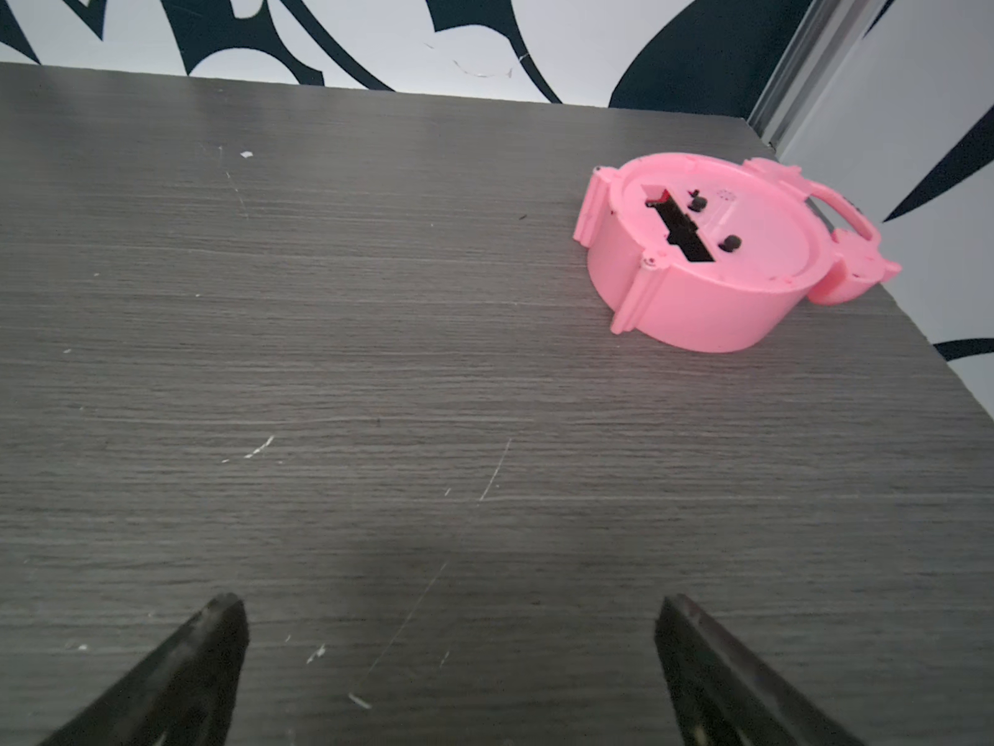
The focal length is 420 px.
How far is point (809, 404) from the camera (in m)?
0.20
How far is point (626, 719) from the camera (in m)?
0.12
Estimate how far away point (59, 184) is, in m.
0.25
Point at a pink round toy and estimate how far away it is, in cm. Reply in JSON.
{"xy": [707, 242], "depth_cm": 19.5}
